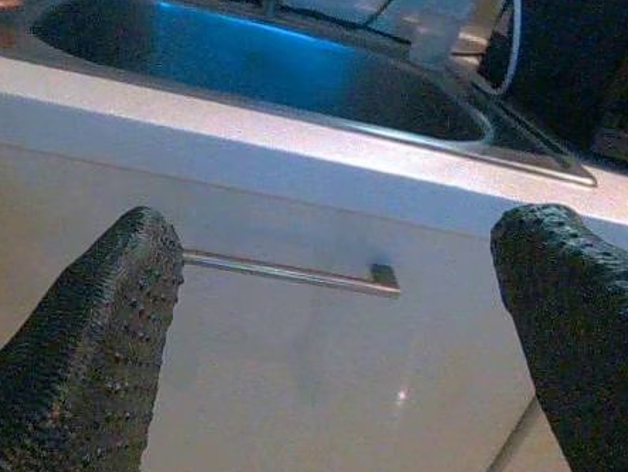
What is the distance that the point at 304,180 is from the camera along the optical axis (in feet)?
1.177

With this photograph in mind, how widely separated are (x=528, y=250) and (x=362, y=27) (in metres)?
0.788

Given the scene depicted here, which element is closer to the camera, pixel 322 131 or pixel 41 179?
pixel 41 179

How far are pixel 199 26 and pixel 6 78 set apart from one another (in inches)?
15.99

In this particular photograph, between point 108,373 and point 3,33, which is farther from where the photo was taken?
point 3,33

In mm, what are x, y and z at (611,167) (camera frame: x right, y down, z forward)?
(278, -64, 539)

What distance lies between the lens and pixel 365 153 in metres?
0.383

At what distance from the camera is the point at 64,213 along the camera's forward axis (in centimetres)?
35.5

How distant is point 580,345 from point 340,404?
0.424m

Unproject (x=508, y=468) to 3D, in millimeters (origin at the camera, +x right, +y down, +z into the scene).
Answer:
(182, 218, 560)

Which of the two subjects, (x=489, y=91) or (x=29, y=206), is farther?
(x=489, y=91)

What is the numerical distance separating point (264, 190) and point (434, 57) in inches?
18.37

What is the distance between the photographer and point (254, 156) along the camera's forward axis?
348mm

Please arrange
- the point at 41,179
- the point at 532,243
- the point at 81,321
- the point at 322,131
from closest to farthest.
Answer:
the point at 81,321
the point at 532,243
the point at 41,179
the point at 322,131

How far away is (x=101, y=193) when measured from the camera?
349 millimetres

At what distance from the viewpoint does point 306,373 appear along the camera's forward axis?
18.01 inches

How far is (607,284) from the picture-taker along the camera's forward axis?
75 mm

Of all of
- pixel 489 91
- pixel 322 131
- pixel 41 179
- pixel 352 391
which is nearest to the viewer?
pixel 41 179

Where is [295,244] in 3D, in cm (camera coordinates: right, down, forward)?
(-1.3, 0.5, 38.6)

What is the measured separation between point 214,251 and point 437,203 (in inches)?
5.99

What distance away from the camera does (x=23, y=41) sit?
0.400 m

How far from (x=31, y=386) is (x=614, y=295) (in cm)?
6.9

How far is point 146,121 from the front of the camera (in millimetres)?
334
